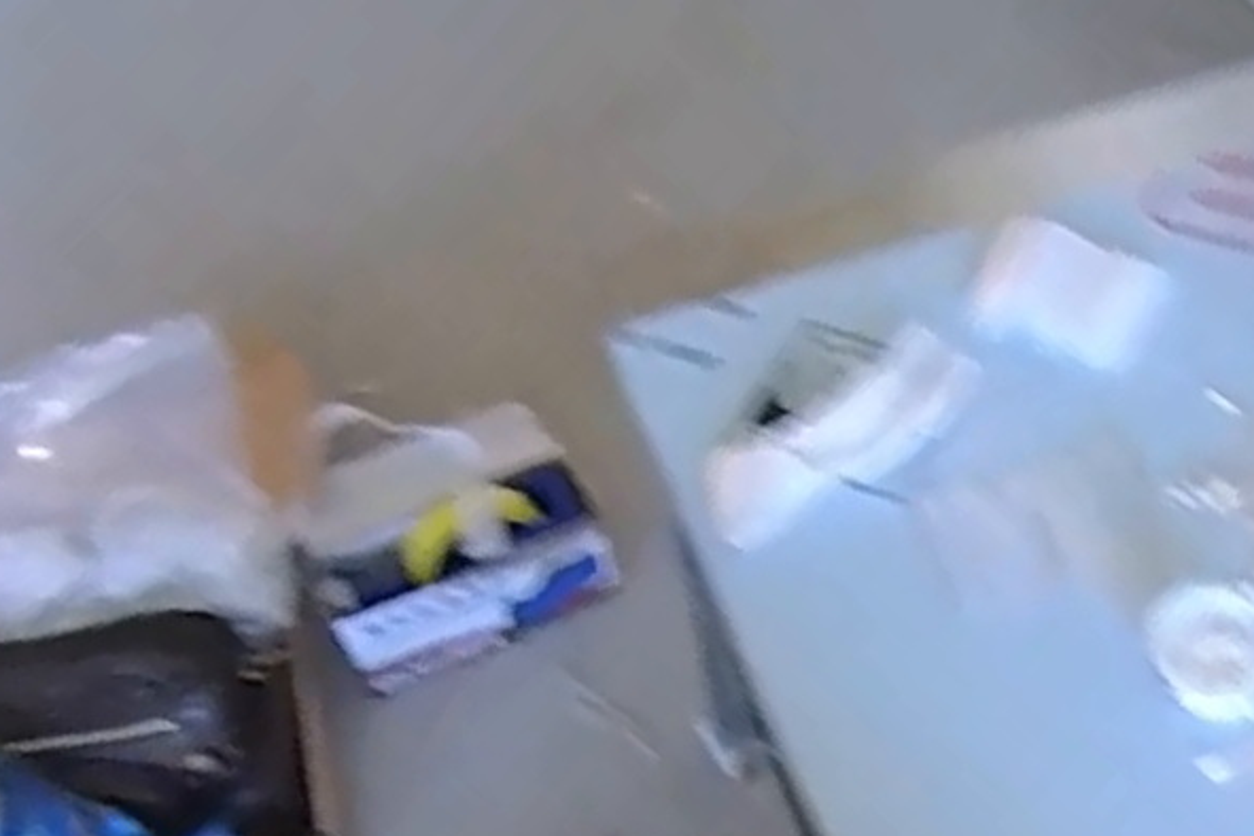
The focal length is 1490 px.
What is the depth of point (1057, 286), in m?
0.73
